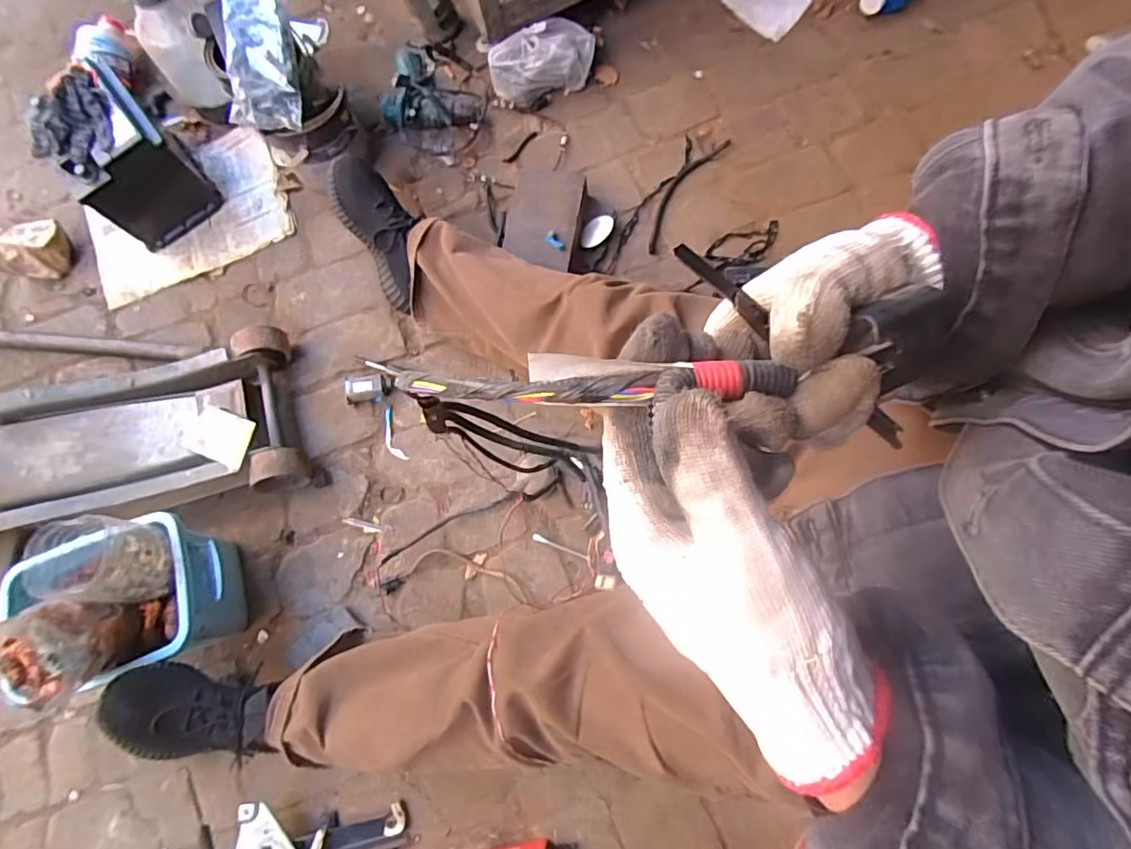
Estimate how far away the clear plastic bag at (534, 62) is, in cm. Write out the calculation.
Edges: (490, 79), (595, 43)
True span ≈ 20.0 cm
Apparent span = sqrt((595 - 490)^2 + (79 - 43)^2) = 111 px
Focal length ≈ 580 px
Depth = focal length * true span / apparent span = 580 * 20.0 / 111 = 104.5 cm
